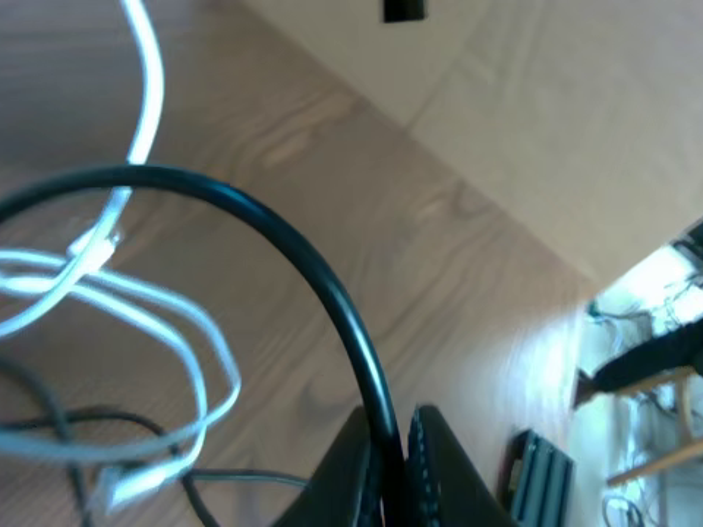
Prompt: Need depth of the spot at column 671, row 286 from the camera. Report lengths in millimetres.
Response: 2416 mm.

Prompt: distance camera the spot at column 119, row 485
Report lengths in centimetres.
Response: 31.3 cm.

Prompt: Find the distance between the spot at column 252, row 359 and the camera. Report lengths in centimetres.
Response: 40.4 cm.

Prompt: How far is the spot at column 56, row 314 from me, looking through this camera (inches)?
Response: 14.2 in.

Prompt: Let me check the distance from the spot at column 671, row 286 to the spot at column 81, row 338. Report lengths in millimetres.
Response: 2821 mm.

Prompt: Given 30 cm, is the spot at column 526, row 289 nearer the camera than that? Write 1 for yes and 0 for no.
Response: 0

